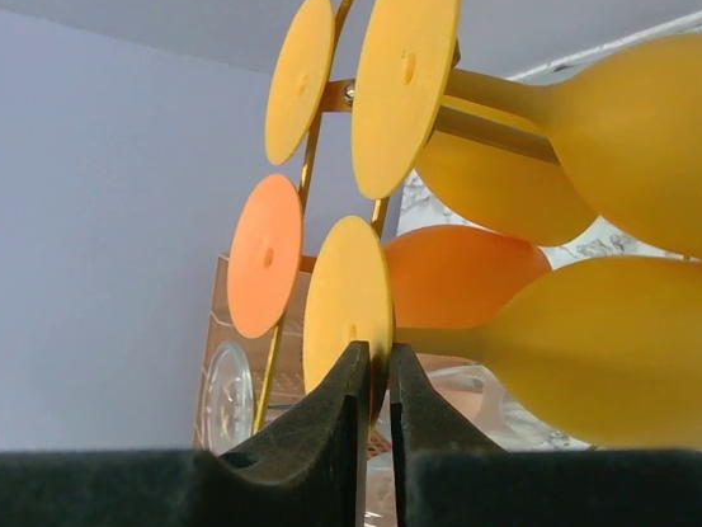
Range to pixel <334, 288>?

The camera is separated from pixel <334, 288> by 180 mm.

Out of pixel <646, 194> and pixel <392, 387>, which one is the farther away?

Measured from the camera, the farther of pixel <646, 194> and pixel <392, 387> is pixel <646, 194>.

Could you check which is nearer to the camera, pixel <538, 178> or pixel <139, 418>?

Comparing how far pixel <538, 178> and pixel <139, 418> are from the camera, the nearer is pixel <538, 178>.

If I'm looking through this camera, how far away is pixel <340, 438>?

From where the picture was taken, pixel <340, 438> is about 86 mm away.

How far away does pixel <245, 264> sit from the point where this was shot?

Pixel <245, 264> lies at roughly 272 mm from the camera.

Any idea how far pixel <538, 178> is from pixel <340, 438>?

The direct distance between pixel <538, 178> and pixel <340, 438> works out to 207 mm.

